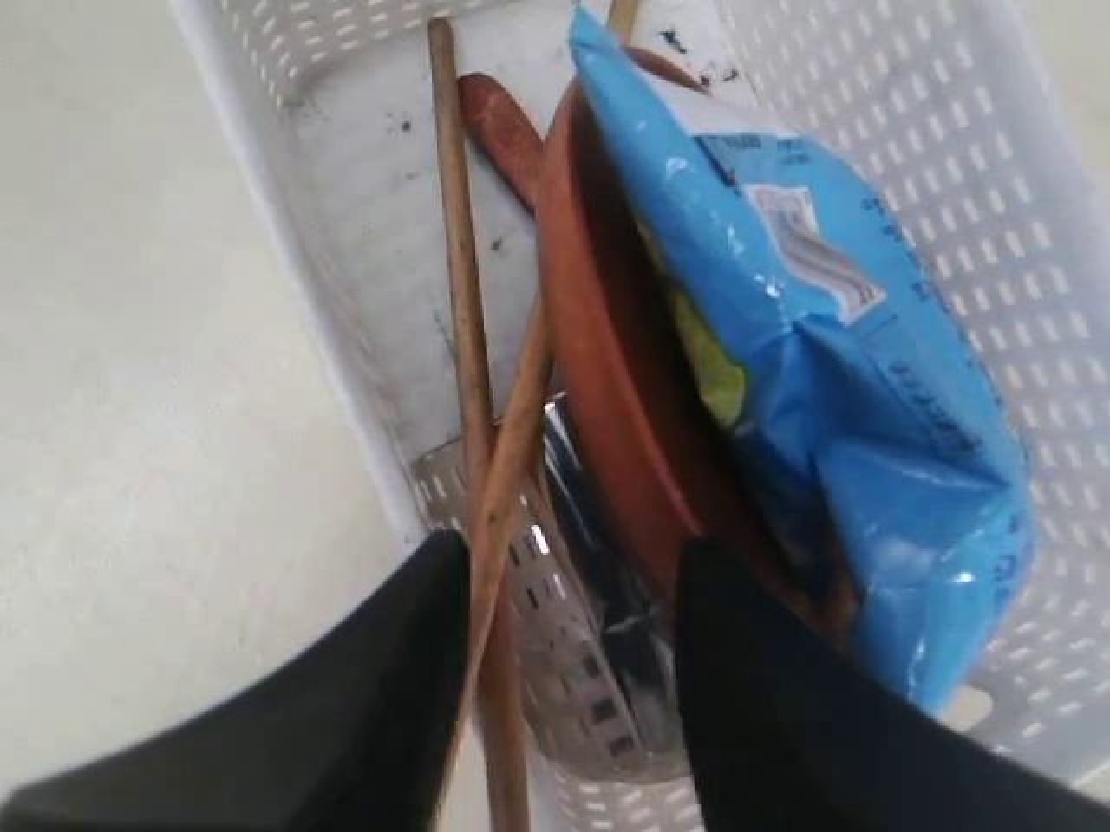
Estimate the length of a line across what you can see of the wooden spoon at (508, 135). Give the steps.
Physical size ~ 1.6 cm
Edges: (482, 156), (529, 121)
Size in pixels = sqrt((529 - 482)**2 + (156 - 121)**2) = 59 px
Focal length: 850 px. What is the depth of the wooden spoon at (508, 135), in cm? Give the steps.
Distance from the camera = focal length * physical size / size in pixels = 850 * 1.6 / 59 = 23.1 cm
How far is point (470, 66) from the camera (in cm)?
23.5
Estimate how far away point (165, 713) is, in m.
0.211
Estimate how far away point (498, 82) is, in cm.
23.6
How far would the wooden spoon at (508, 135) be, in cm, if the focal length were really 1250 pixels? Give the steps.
Distance from the camera = focal length * physical size / size in pixels = 1250 * 1.6 / 59 = 33.9 cm
